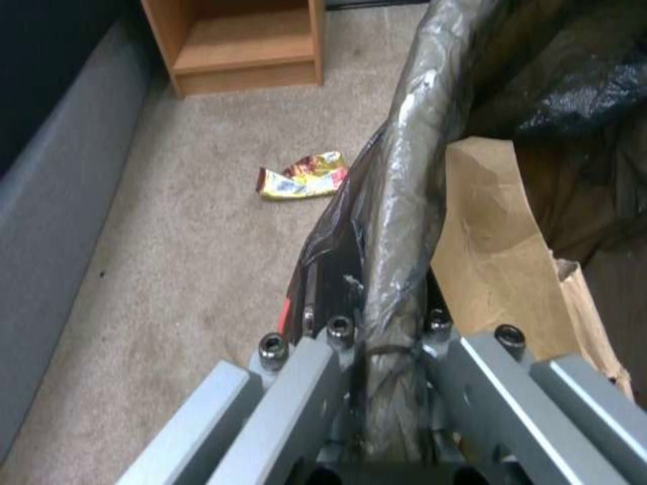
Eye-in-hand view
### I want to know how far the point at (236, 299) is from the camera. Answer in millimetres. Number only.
590

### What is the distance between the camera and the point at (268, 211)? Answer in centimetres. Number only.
67.4

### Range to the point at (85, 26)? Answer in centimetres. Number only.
63.5

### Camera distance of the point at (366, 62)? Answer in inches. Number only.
34.7

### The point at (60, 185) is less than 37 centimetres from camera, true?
no

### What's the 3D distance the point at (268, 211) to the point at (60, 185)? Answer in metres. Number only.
0.366

